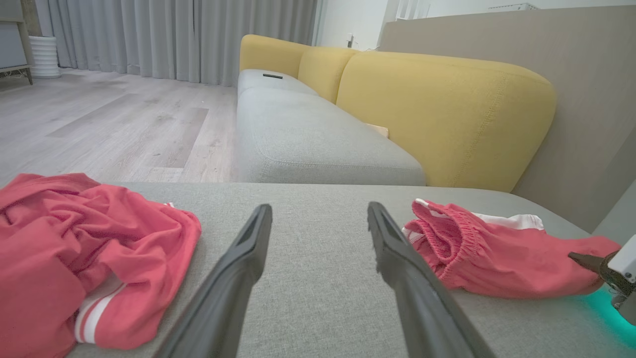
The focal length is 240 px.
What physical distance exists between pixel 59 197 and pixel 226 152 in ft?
4.114

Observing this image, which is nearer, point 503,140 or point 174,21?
point 503,140

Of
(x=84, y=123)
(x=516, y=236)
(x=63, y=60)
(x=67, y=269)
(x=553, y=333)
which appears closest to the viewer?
(x=67, y=269)

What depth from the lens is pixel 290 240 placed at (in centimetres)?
28.8

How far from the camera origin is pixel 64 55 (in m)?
2.623

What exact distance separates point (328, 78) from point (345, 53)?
198 mm

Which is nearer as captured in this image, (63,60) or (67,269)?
(67,269)

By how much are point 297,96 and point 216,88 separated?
2.197m

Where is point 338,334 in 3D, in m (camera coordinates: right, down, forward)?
(0.017, 0.122, 0.202)

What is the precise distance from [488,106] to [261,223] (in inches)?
31.57

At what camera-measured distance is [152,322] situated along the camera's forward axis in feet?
0.557

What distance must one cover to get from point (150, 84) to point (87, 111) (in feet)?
4.082

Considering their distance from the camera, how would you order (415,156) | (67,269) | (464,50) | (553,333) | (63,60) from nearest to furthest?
(67,269) → (553,333) → (415,156) → (464,50) → (63,60)

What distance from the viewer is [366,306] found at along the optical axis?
0.229 m

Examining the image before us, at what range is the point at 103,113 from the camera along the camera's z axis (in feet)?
5.201

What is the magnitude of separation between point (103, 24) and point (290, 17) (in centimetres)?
219.7

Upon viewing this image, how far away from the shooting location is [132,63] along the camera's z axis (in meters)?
2.877

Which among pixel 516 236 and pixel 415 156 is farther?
pixel 415 156

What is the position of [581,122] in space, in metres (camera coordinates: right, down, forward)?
(0.788, -0.202, 0.685)

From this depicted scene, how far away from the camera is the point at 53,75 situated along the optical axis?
216.9 cm

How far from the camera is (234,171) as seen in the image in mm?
1199

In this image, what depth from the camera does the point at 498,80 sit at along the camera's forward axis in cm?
65.6

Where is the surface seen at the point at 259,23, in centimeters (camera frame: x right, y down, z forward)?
(-74.7, -213.4, 305.5)
